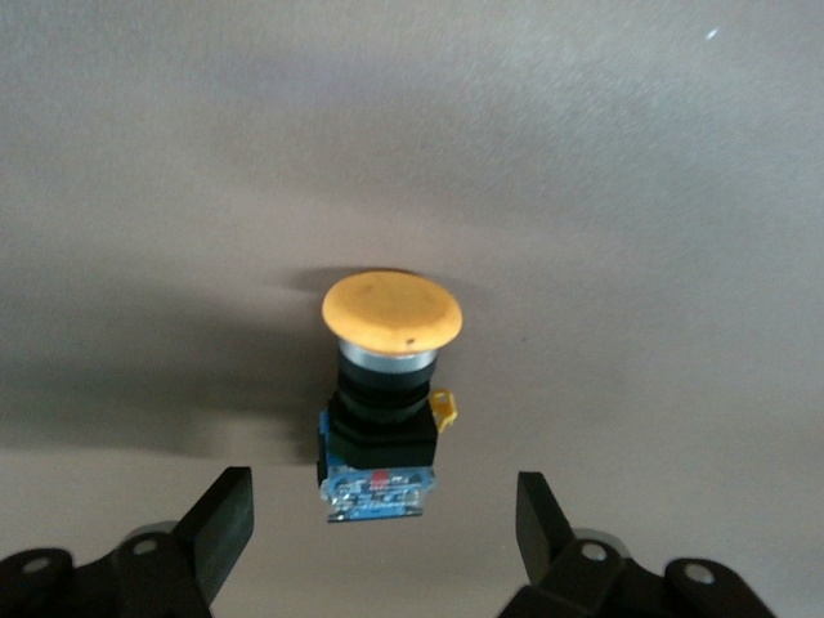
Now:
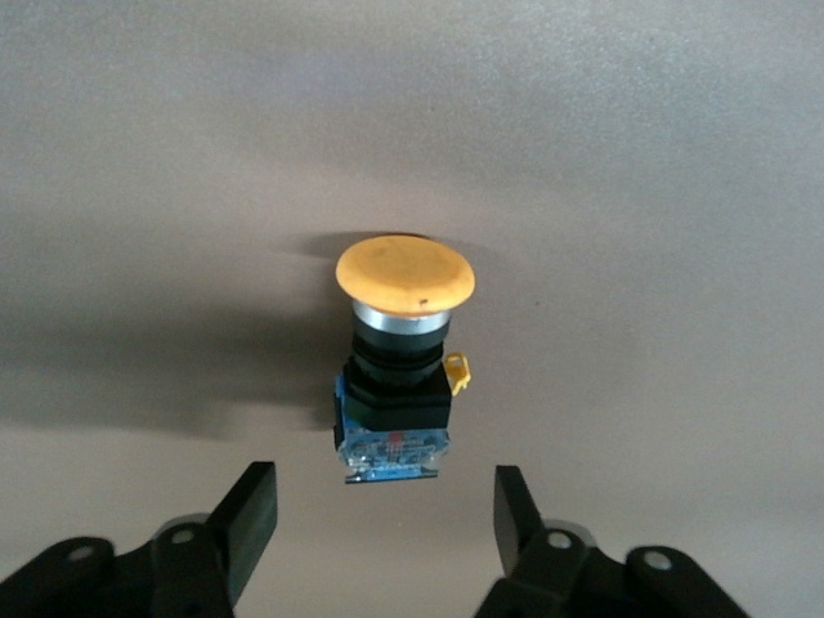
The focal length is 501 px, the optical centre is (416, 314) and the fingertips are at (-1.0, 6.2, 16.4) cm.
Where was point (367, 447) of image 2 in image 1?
[351, 485]
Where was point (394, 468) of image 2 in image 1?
[378, 506]
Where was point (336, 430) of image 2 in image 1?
[319, 467]
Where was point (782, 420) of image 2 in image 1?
[766, 455]
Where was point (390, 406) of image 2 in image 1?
[375, 444]
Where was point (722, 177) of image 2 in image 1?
[706, 218]
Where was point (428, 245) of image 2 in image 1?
[415, 282]
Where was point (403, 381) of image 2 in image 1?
[388, 419]
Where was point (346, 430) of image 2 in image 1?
[330, 468]
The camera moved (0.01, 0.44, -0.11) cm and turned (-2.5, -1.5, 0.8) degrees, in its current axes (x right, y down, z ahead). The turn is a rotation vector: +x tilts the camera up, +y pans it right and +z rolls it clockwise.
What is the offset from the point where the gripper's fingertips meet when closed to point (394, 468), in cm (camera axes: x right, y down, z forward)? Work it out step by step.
Match in image 1: (378, 506)
Lens distortion: small, but the parallax is too slight for a reliable depth
Estimated depth ≈ 16.3 cm
Right of the camera = (x - centre x) * depth / focal length = (394 - 416) * 16.3 / 501 = -0.7 cm
Down from the camera = (y - centre y) * depth / focal length = (468 - 314) * 16.3 / 501 = 5.0 cm
From the fingertips = (right, down, depth) - fingertips = (-0.7, 5.0, 16.3) - (-1.0, 6.2, 16.4) = (0.3, -1.2, -0.1) cm
Is that point where the fingertips would close? maybe
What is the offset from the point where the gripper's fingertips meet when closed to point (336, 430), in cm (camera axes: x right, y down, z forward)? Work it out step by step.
Match in image 1: (319, 467)
Lens distortion: small
Without the rotation = (319, 467) rotated by (2.5, 1.5, -0.8) degrees = (336, 444)
Shift in y = 444 - 430 = 14 px
Pixels from centre = 444 - 314 = 130 px
Depth = (focal length * move down - pixels from centre * move ahead) / shift = (501 * 0.44 - 130 * (-0.11)) / 14 = (220.44 - (-14.3)) / 14 = 234.74 / 14 = 16.8 cm
Right of the camera = (x - centre x) * depth / focal length = (336 - 416) * 16.8 / 501 = -2.7 cm
Down from the camera = (y - centre y) * depth / focal length = (430 - 314) * 16.8 / 501 = 3.9 cm
From the fingertips = (right, down, depth) - fingertips = (-2.7, 3.9, 16.8) - (-1.0, 6.2, 16.4) = (-1.7, -2.3, 0.4) cm
Is that point where the fingertips would close? no
